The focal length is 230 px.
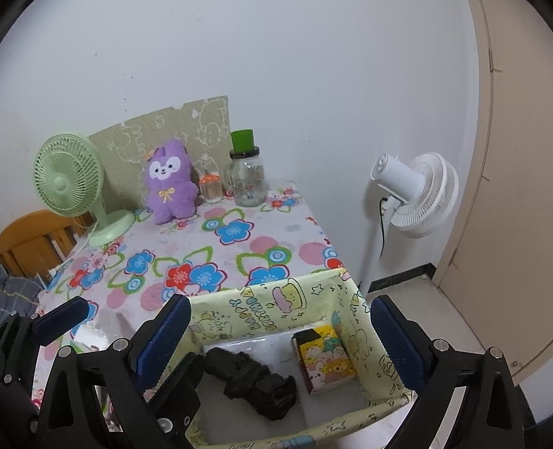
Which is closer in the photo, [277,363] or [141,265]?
[277,363]

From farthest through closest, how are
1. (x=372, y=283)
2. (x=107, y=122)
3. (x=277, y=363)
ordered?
1. (x=372, y=283)
2. (x=107, y=122)
3. (x=277, y=363)

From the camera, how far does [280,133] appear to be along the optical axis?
0.63 m

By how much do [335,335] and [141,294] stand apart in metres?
0.33

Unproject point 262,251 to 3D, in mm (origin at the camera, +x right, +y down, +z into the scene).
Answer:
(-26, 50, 415)

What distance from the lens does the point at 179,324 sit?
0.09 meters

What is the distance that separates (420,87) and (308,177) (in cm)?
55.6

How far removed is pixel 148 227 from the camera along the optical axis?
0.53 m

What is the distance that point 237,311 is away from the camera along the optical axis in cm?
21.9

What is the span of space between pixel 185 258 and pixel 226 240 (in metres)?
0.09

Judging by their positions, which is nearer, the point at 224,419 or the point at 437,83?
the point at 224,419

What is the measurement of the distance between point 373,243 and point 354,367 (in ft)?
2.67

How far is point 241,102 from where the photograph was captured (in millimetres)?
559

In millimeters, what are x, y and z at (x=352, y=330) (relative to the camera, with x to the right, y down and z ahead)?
(75, 105, 197)

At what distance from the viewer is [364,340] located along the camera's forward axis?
0.17 metres

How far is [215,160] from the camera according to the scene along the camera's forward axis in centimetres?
63.2

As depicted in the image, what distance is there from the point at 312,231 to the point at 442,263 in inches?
42.80

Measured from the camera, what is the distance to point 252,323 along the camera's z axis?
0.762ft

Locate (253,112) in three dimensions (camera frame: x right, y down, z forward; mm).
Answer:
(-65, -315, 580)

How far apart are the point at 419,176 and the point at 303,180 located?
0.37 meters

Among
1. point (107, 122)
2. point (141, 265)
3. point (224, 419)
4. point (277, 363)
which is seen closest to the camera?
point (224, 419)

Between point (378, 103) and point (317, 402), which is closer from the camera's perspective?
point (317, 402)

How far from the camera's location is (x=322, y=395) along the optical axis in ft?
0.60
